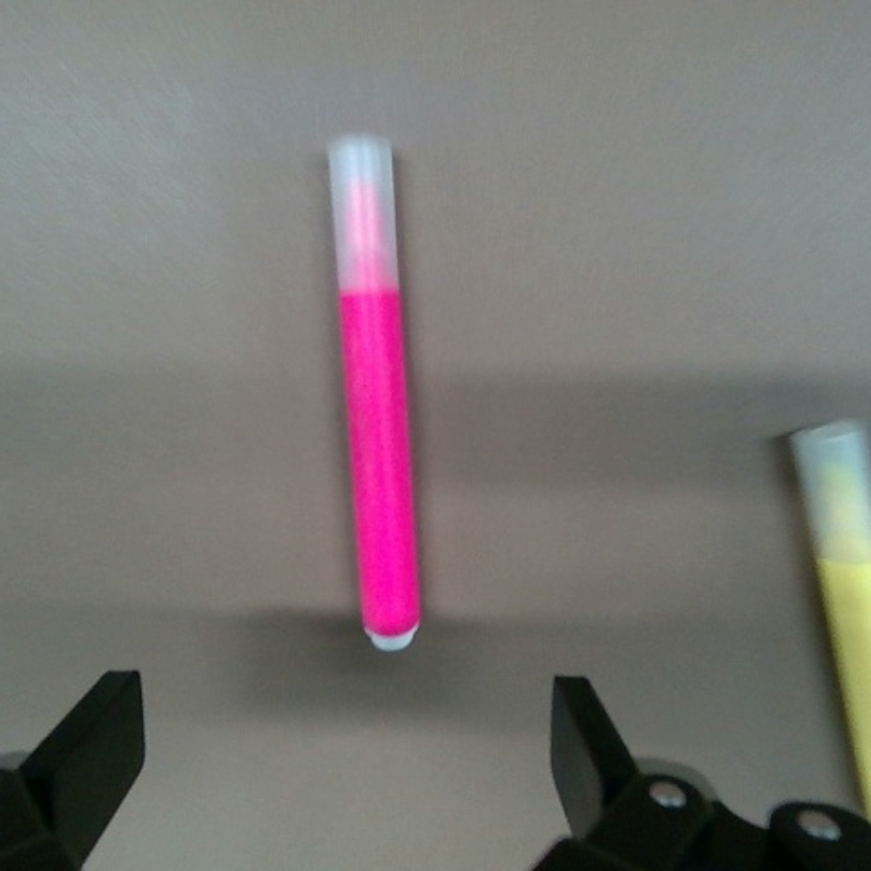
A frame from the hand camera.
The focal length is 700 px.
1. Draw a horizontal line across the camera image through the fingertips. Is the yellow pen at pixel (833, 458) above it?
Yes.
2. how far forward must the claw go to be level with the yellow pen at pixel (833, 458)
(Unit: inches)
Roughly 0.8 inches.
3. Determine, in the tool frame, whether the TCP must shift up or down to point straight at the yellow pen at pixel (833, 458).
Up.
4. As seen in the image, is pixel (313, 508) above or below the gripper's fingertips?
Above.
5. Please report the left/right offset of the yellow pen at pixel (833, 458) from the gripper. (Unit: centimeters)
Right: 12.2 centimeters.
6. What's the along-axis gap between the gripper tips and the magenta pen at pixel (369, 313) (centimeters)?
Roughly 1.8 centimeters.
